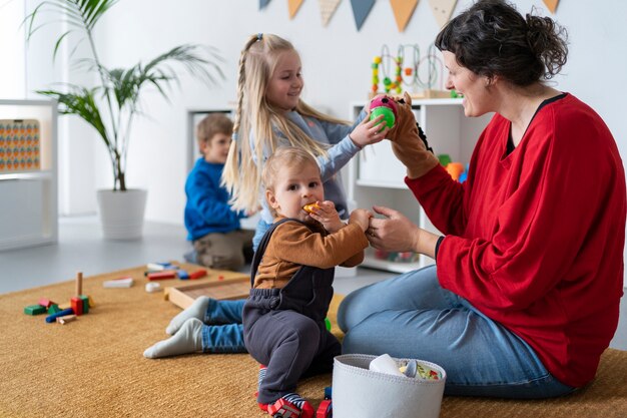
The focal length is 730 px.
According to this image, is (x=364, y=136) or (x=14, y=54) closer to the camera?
(x=364, y=136)

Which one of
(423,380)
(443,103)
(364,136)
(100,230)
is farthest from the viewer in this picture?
(100,230)

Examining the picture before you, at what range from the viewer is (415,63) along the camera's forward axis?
3.52 m

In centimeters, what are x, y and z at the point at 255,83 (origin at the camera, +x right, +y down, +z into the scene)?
(-18, -39, 225)

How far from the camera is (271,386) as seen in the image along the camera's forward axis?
1.69m

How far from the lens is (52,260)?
3617mm

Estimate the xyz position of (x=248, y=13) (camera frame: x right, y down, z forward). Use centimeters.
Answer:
(-38, -115, 429)

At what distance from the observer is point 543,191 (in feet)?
4.87

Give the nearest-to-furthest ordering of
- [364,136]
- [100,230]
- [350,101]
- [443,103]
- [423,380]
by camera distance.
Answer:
[423,380] < [364,136] < [443,103] < [350,101] < [100,230]

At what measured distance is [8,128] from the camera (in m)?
3.86

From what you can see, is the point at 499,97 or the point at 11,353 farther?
the point at 11,353

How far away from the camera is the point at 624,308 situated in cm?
269

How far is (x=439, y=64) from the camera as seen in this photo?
3.44m

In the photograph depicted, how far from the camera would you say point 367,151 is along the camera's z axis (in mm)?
3479

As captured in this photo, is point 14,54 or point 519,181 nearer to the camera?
point 519,181

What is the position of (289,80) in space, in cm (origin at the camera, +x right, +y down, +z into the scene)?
(-7, -40, 227)

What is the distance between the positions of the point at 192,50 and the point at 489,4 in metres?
3.29

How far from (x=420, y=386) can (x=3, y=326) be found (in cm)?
156

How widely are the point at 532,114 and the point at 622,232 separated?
1.10ft

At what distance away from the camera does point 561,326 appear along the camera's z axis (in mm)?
1590

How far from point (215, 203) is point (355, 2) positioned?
1.25 metres

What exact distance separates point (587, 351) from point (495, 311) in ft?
0.72

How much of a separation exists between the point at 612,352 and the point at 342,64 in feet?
7.25
